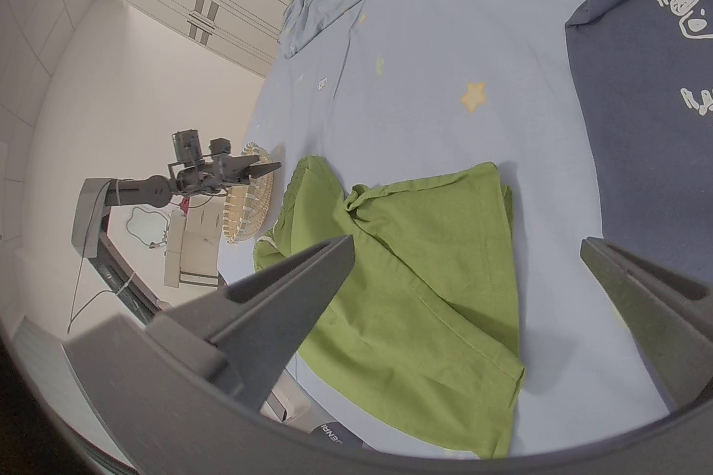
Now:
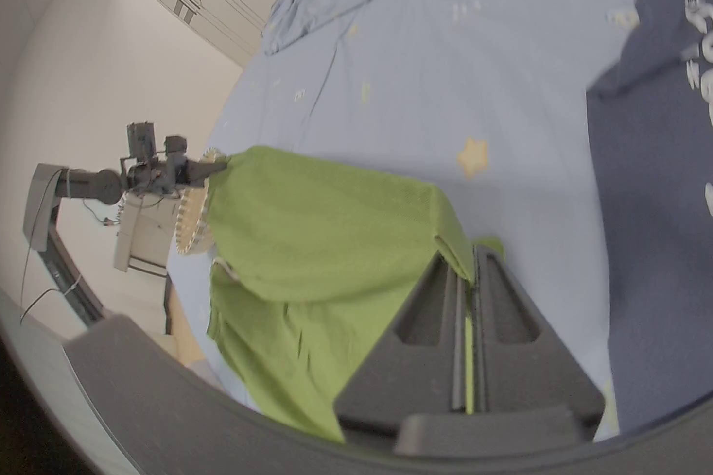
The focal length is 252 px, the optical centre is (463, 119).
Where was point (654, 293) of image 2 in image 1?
[642, 188]
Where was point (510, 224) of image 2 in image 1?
[507, 145]
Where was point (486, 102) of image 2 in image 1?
[481, 51]
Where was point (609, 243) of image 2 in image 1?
[593, 147]
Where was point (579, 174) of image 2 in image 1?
[562, 94]
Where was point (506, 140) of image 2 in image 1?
[499, 78]
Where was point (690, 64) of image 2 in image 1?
out of view
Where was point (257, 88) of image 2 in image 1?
[282, 89]
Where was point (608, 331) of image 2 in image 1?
[604, 230]
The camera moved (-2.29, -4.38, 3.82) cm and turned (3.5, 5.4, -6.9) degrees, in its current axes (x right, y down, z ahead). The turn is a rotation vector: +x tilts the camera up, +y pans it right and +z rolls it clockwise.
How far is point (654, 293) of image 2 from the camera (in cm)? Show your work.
Match in image 1: (642, 188)
Lens distortion: too large to triangulate
Estimated depth: about 12.1 cm
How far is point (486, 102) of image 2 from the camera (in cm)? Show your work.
Match in image 1: (481, 51)
Lens distortion: small
Corrected for the turn = (481, 51) rotated by (-3.5, -5.4, 6.9) degrees = (464, 69)
Shift in y = 69 - 102 = -33 px
Pixels from centre = 69 - 119 = -50 px
Depth = (focal length * move down - pixels from centre * move ahead) / shift = (252 * (-4.38) - (-50) * 3.82) / (-33) = (-1103.76 - (-191)) / (-33) = -912.76 / (-33) = 27.7 cm
